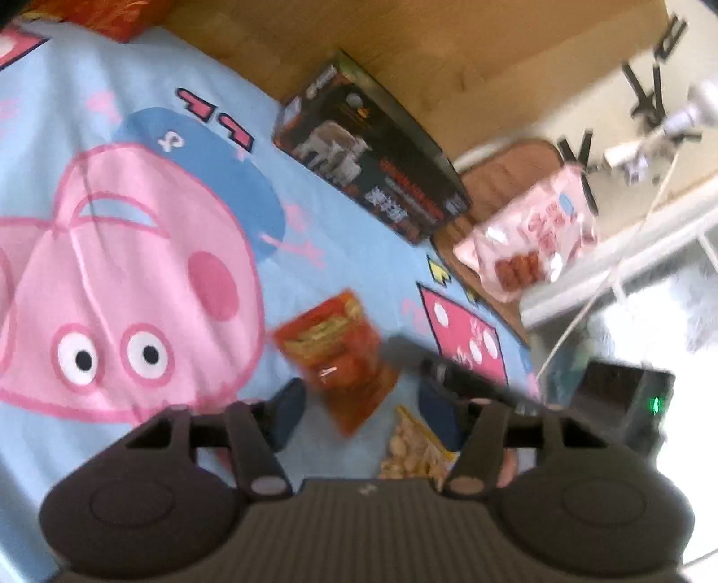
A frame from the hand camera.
i need the depth for pixel (443,193)
(A) 0.068 m
(B) 0.143 m
(C) 0.302 m
-> C
Along the viewing direction, how far away is pixel (641,237)?
(A) 0.253 m
(B) 0.533 m
(C) 0.120 m
-> B
how far is pixel (112,435) from pixel (208,514) in real life
(A) 0.107 m
(B) 0.041 m
(C) 0.066 m
(D) 0.026 m
-> C
Check which of pixel (270,281) and pixel (458,188) is farther from the camera.
(A) pixel (270,281)
(B) pixel (458,188)
-> B
